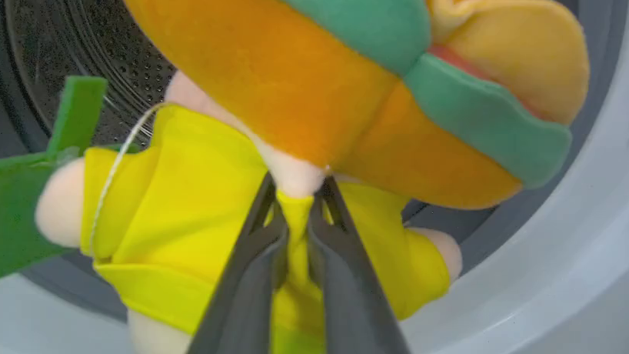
How far apart, point to point, are the point at (11, 341) and the point at (564, 215) (meters)? Roughly is fine. The point at (11, 341) and the point at (564, 215) are 0.34 m apart.
Which one is closer to the lens, the point at (564, 215) or the point at (425, 339), in this image? Checking the point at (564, 215) against the point at (425, 339), the one with less depth is the point at (564, 215).
What's the depth to the point at (495, 237) (meters)? Roughly is fine. The distance from the camera to the point at (495, 237) comes out to 0.23 m.
What distance separates the point at (425, 339) from the point at (562, 209) (meters)? Roughly is fine. Measured in 3D, the distance from the point at (425, 339) to the point at (562, 209) is 0.13 m.
